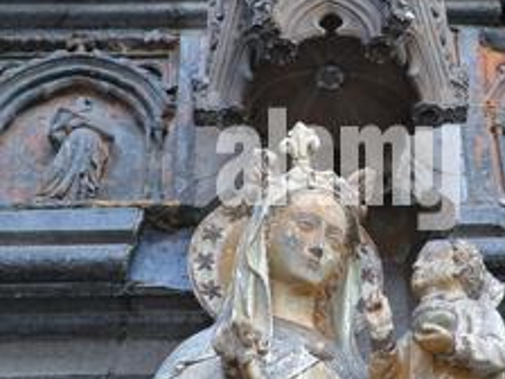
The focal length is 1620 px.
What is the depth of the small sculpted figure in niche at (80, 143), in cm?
592.2
